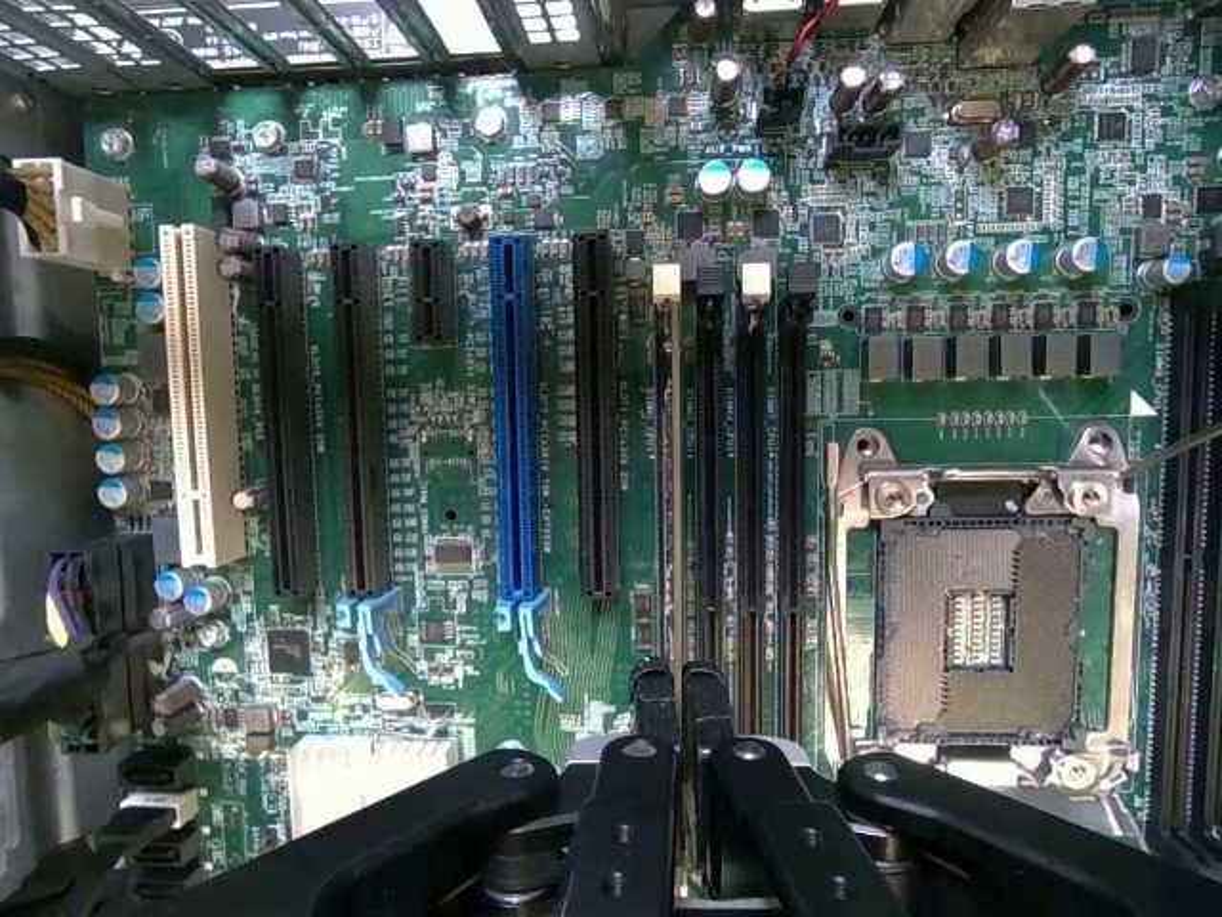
Do you know how wide the empty processor socket is, in inches? Format: JSON
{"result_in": 1.9}
distance from the ram at x=674, y=480 to the empty processor socket at x=984, y=623, in inches? Format: JSON
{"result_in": 3.4}
